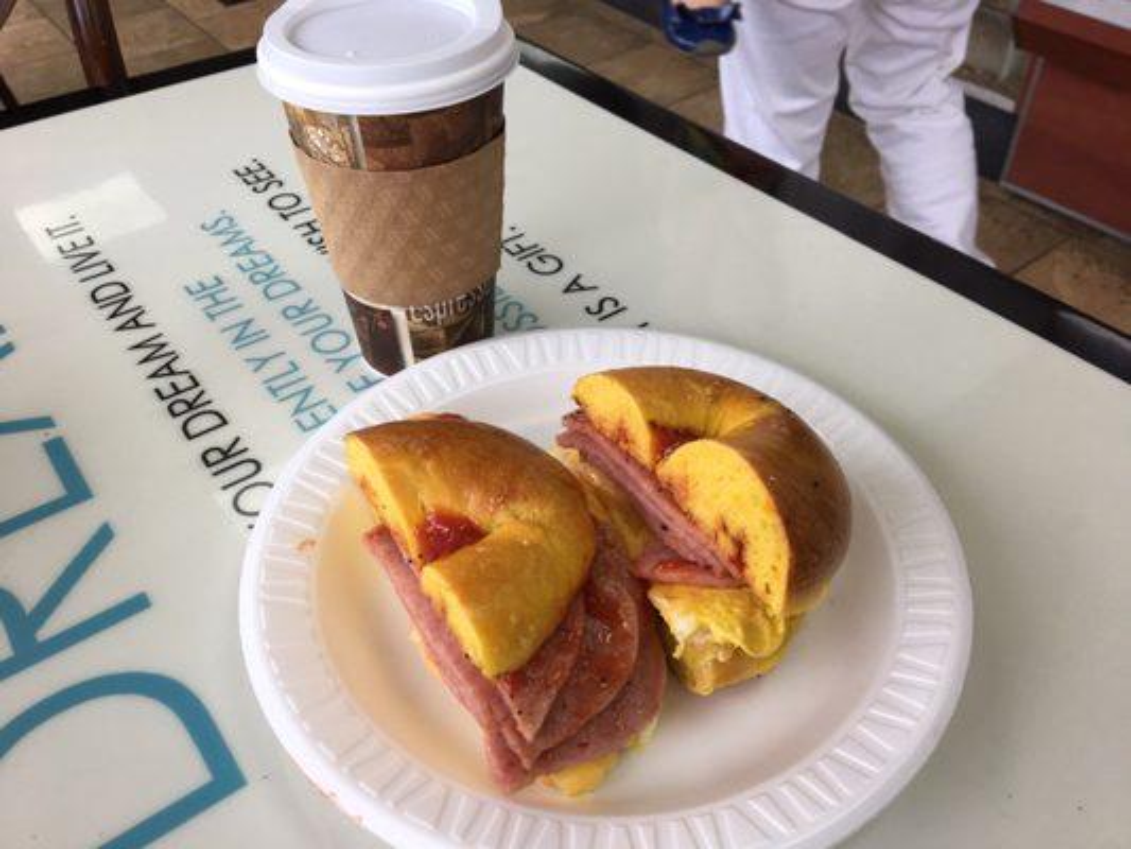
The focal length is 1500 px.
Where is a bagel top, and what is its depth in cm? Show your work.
Location: (733, 474)
Endpoints: (612, 370), (837, 565)
Span in the image = sqrt((837 - 612)^2 + (565 - 370)^2) = 298 px
Real span: about 8.4 cm
Distance from the camera = focal length * real span / span in the image = 1500 * 8.4 / 298 = 42.3 cm
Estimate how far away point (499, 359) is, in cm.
53.4
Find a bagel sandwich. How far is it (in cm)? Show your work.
Location: (512, 595)
Endpoints: (406, 421), (614, 765)
Span in the image = sqrt((614 - 406)^2 + (765 - 421)^2) = 402 px
Real span: about 11.1 cm
Distance from the camera = focal length * real span / span in the image = 1500 * 11.1 / 402 = 41.4 cm
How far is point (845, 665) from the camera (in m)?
0.445
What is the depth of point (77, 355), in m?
0.575
